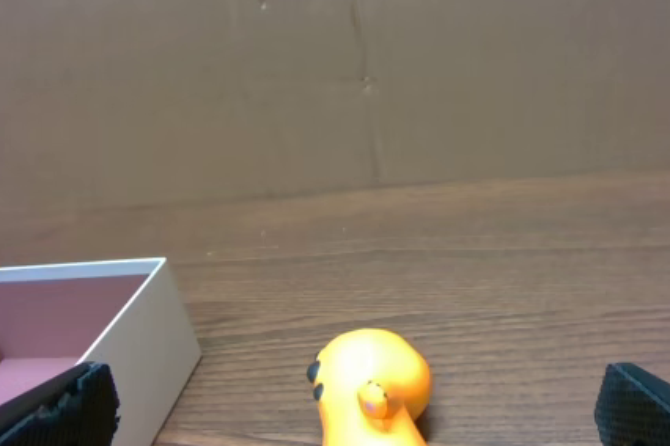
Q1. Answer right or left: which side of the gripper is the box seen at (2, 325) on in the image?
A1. left

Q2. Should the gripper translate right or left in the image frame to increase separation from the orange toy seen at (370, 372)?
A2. left

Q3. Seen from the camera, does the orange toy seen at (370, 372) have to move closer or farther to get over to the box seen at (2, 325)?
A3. farther

